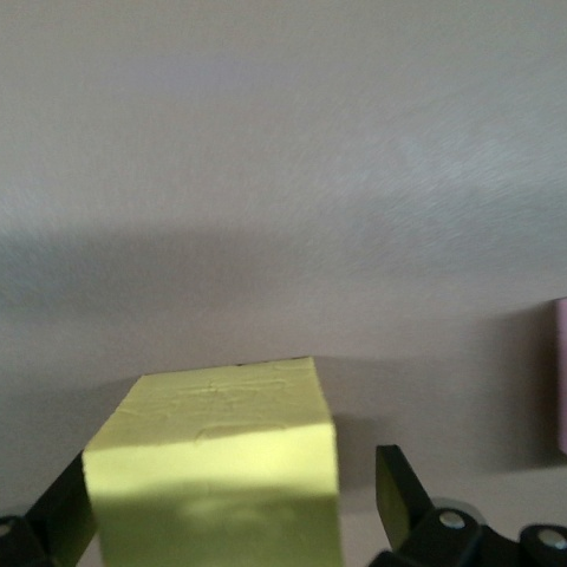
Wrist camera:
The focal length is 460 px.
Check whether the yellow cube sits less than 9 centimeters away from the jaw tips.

yes

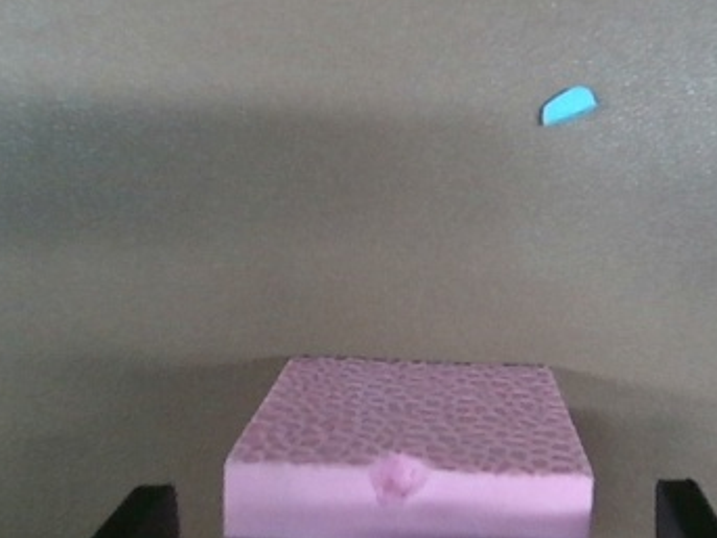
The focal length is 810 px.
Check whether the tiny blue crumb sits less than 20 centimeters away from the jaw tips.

yes

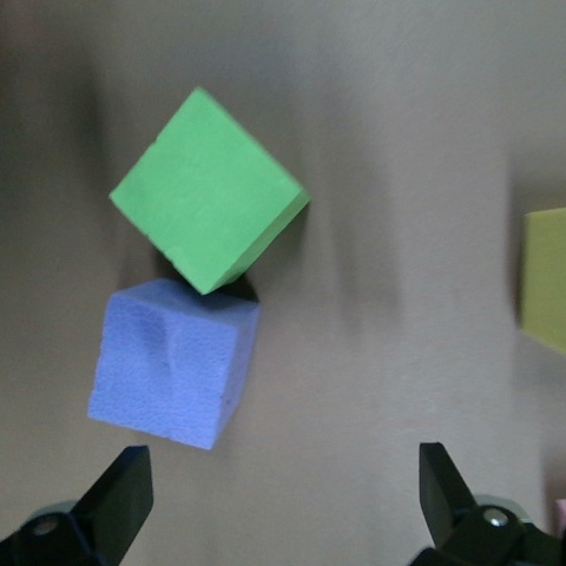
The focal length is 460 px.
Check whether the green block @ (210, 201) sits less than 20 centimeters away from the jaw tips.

yes

